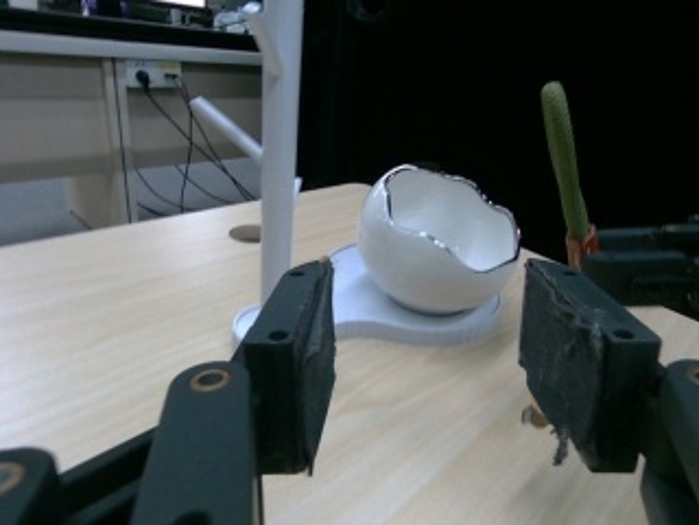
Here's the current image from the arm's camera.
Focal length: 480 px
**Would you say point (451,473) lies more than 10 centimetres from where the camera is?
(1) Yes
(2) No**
(1) Yes

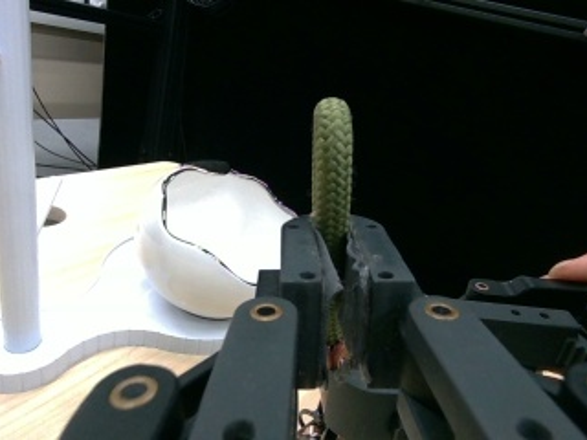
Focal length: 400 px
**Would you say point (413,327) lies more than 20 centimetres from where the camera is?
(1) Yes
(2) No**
(2) No

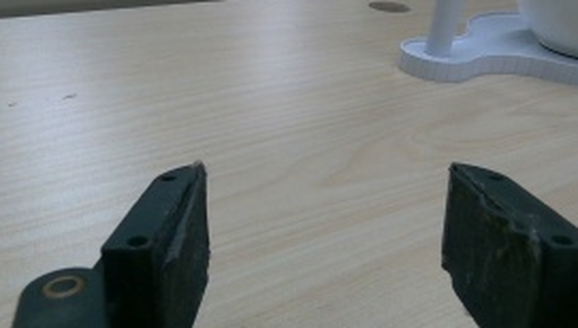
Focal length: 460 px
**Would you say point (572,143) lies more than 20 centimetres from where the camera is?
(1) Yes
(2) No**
(1) Yes

